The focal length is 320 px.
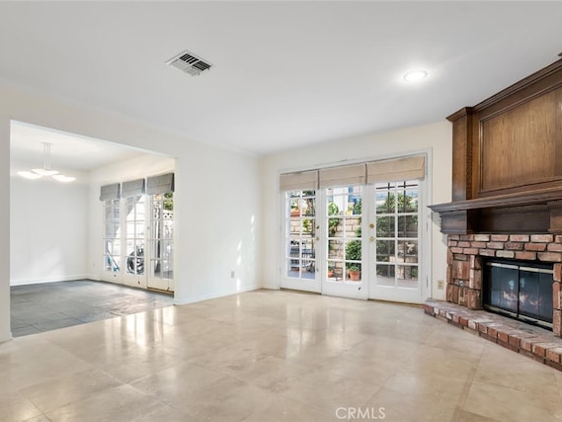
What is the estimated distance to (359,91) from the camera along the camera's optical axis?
331cm

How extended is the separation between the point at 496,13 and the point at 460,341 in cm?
280

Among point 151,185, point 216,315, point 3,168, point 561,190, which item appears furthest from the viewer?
point 151,185

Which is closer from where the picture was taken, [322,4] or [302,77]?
[322,4]

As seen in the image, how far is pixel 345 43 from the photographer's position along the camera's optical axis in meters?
2.46

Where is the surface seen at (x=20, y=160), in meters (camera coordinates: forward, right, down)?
(6.66, -5.35, -1.04)

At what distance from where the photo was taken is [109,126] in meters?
3.95

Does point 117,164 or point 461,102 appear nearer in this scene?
point 461,102

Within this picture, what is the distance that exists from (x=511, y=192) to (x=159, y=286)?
562cm

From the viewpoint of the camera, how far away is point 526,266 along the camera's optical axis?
126 inches

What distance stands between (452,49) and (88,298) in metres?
5.98

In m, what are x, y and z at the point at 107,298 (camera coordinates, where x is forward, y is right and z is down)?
(5.26, -2.84, 1.44)

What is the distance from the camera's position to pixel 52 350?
2.98 meters

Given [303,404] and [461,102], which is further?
[461,102]

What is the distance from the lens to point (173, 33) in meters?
2.35

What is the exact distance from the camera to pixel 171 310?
438 cm

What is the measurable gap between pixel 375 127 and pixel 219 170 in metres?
2.61

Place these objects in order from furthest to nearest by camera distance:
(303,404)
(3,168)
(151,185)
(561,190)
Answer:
(151,185), (3,168), (561,190), (303,404)

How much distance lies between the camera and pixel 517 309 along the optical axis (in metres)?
3.26

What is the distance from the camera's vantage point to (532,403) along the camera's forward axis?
6.37 feet

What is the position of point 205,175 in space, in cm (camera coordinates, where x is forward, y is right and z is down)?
(516, -121, -58)

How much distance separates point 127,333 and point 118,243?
401 centimetres

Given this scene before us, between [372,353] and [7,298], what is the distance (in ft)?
11.8
